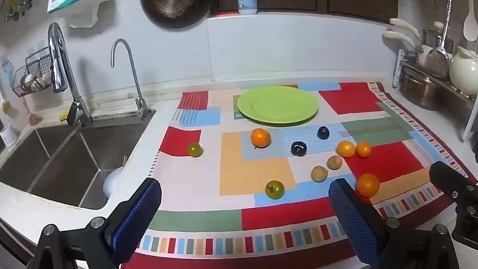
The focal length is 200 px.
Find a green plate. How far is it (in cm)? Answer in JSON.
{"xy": [274, 105], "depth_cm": 55.5}
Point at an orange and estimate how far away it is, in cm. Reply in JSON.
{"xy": [261, 138], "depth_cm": 39.2}
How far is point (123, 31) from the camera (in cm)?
52.1
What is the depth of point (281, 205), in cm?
28.6
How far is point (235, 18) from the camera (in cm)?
54.3
